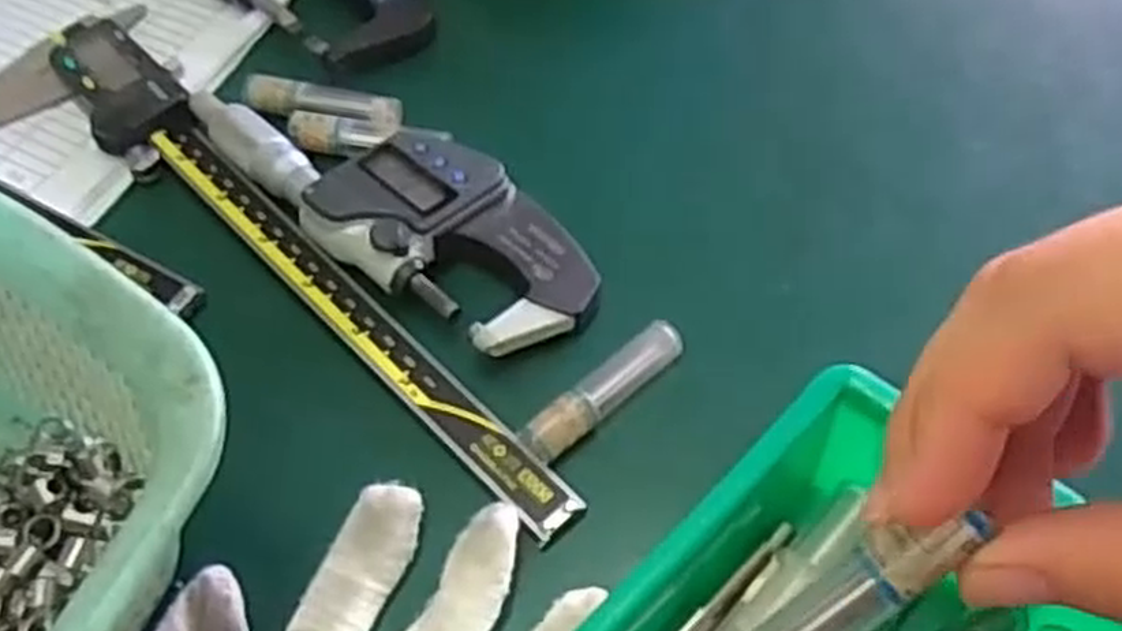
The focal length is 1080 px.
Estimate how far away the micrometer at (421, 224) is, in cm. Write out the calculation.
Endpoints: (199, 92), (577, 330)
Actual size ≈ 14.6 cm
Size in the image = √((577 - 199)² + (330 - 92)²) = 447 px
Distance = focal length × actual size / size in the image = 1080 × 14.6 / 447 = 35.3 cm
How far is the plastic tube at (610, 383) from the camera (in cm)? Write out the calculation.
Endpoints: (531, 451), (677, 329)
Actual size ≈ 5.6 cm
Size in the image = √((677 - 531)² + (451 - 329)²) = 190 px
Distance = focal length × actual size / size in the image = 1080 × 5.6 / 190 = 31.8 cm
